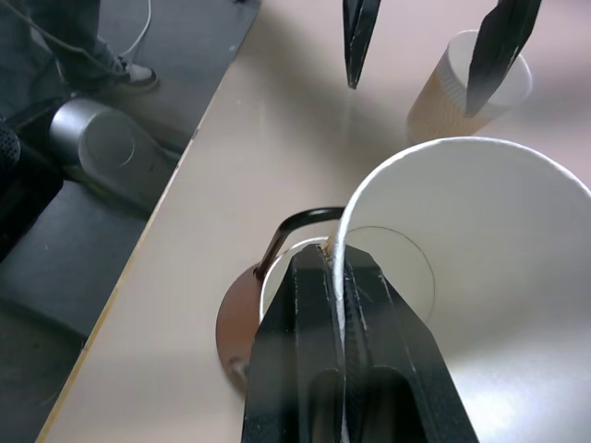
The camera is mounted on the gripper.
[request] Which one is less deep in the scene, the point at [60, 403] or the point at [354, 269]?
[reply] The point at [354, 269] is closer to the camera.
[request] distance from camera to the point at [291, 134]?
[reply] The point at [291, 134] sits about 12 inches away.
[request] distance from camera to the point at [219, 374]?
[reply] 9 inches from the camera.
